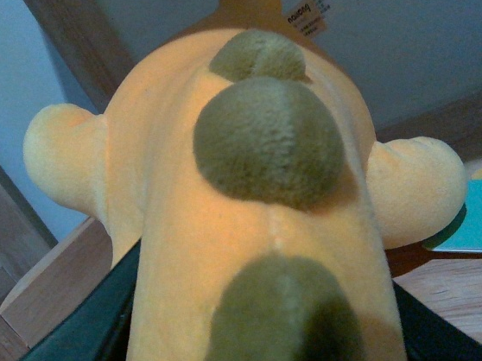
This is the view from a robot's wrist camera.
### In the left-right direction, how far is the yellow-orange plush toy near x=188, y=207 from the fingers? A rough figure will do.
Roughly 1 cm to the left for the yellow-orange plush toy near x=188, y=207.

